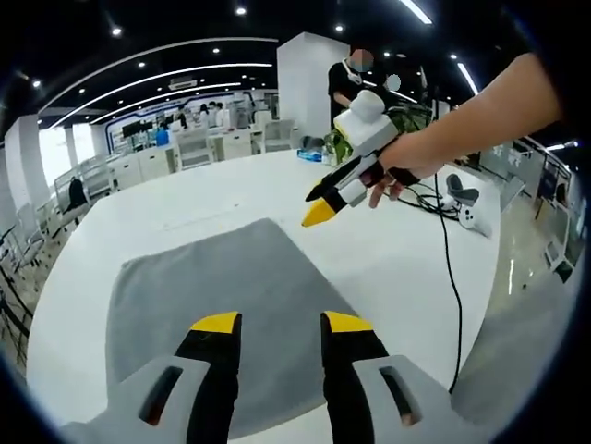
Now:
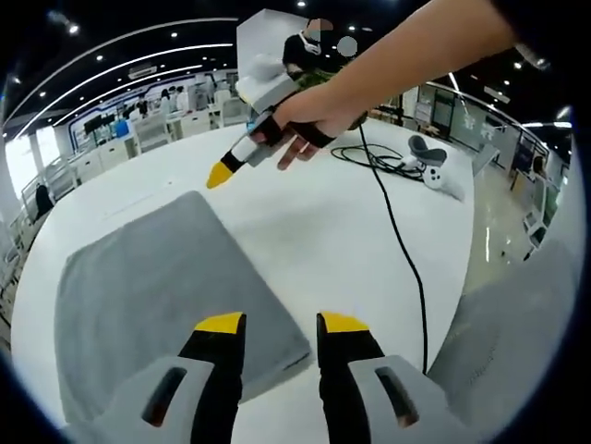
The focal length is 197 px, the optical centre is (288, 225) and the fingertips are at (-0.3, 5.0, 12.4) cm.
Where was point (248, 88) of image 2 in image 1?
[353, 127]
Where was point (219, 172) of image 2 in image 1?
[319, 210]
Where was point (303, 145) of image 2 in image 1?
[387, 186]
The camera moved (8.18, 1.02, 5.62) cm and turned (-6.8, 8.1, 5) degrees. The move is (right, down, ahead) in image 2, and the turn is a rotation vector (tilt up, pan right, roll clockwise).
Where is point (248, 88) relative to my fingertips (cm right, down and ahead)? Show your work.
Same point in image 1: (353, 127)
Lens distortion: too large to triangulate
Depth ~ 20.1 cm
Right of the camera ~ -5.0 cm
Down from the camera ~ -17.3 cm
From the fingertips = (right, down, depth) - fingertips = (-5.0, -17.3, 20.1) - (-0.3, 5.0, 12.4) = (-4.7, -22.3, 7.7) cm
Is that point where the fingertips would close? no
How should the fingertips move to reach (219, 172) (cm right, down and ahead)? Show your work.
Same point in image 1: (319, 210)
Lens distortion: too large to triangulate
Depth ~ 23.4 cm
Right of the camera ~ -8.9 cm
Down from the camera ~ -6.7 cm
From the fingertips = (right, down, depth) - fingertips = (-8.9, -6.7, 23.4) - (-0.3, 5.0, 12.4) = (-8.6, -11.7, 11.0) cm
Is that point where the fingertips would close? no
